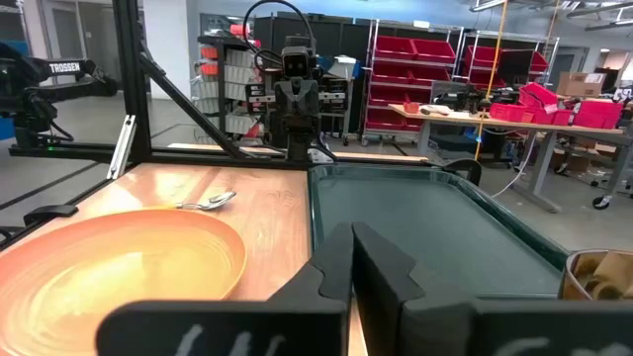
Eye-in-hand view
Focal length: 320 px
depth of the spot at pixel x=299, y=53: 57 cm
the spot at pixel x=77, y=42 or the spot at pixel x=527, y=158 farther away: The spot at pixel x=77, y=42
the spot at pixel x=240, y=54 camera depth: 270 cm
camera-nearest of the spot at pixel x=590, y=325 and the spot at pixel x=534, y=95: The spot at pixel x=590, y=325
